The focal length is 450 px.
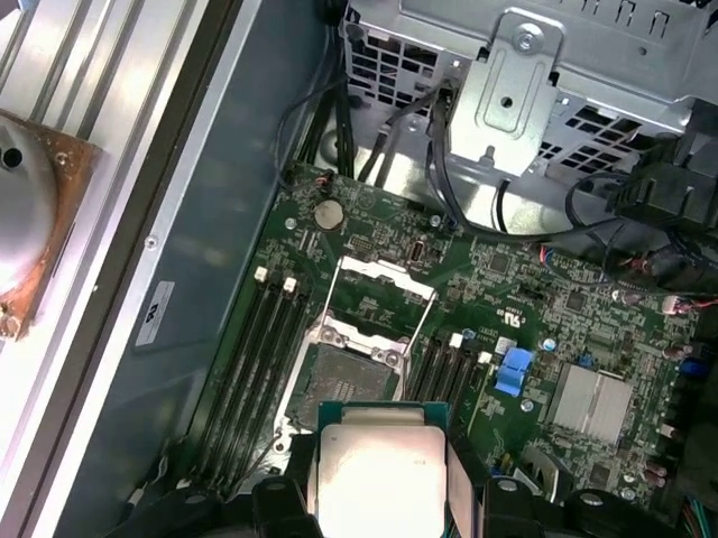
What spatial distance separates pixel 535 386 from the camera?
30.1cm

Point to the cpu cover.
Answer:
(387,275)

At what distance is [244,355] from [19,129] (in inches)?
9.04

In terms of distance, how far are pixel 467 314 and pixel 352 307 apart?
3.10 inches

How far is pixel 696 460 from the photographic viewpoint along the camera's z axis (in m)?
0.276

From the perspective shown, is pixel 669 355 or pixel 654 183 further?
pixel 669 355

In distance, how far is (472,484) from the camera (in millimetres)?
113

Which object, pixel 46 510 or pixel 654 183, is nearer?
pixel 46 510

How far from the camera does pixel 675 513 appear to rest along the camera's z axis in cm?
28.0

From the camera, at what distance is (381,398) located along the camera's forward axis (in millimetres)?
299

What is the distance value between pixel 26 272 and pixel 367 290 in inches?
9.74

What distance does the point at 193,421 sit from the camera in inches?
11.88

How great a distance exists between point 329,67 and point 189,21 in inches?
4.94

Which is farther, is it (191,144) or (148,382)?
(148,382)

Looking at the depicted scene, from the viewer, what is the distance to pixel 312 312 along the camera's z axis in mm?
306

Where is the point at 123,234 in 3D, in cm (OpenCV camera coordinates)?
(-8.4, -1.4, 15.9)

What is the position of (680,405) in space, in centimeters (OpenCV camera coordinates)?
(21.9, 8.9, 29.8)

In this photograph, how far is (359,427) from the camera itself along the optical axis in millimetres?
149
